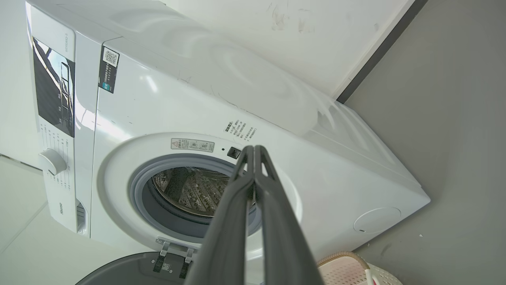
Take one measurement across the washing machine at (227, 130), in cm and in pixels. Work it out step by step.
Physical span: about 91.4 cm
Endpoints: (38, 130), (371, 130)
Span in pixels = 371 - 38 = 333 px
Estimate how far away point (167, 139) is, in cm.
37.2
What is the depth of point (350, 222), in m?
0.49
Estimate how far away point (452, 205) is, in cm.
41.9
